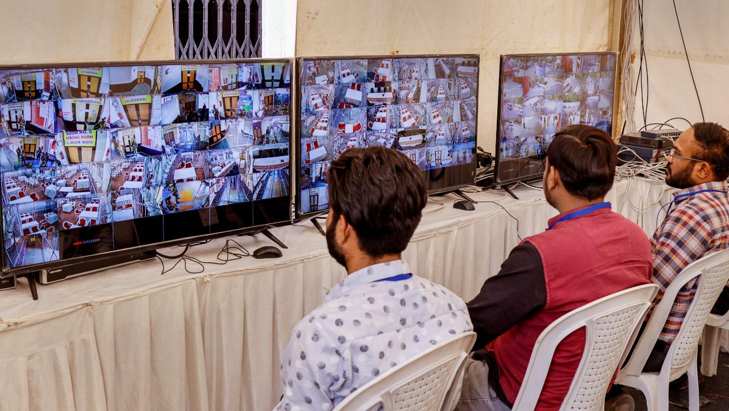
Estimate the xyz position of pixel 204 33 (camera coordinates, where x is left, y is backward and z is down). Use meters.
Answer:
(0.76, -3.12, -0.81)

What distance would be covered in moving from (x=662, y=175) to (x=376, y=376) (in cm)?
280

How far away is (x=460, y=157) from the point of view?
3.05 meters

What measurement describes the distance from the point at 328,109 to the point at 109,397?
1.23m

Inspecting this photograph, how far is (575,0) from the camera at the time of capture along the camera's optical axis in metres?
4.32

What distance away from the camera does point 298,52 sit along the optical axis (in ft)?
10.1

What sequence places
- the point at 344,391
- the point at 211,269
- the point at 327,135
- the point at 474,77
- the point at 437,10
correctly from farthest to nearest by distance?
the point at 437,10 → the point at 474,77 → the point at 327,135 → the point at 211,269 → the point at 344,391

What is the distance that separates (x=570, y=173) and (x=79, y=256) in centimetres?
146

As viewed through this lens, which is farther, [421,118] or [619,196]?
[619,196]

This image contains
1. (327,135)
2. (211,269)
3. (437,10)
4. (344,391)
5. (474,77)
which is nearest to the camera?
(344,391)

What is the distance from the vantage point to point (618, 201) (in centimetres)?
351

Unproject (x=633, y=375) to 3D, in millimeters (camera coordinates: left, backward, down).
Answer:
(-874, -2148, 552)

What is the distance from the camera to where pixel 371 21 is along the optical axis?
3.31m

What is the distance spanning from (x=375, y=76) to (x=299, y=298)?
92 centimetres

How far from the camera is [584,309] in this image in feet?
5.17

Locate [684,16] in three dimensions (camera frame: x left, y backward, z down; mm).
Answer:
(-2028, -4188, -1199)

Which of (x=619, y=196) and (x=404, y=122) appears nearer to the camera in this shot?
(x=404, y=122)

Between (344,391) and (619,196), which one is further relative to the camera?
(619,196)

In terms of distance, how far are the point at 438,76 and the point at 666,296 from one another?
51.4 inches

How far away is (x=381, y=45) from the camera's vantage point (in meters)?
3.38

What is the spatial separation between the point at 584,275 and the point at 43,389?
145cm

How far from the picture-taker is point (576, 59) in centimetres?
341

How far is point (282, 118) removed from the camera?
2.33 metres
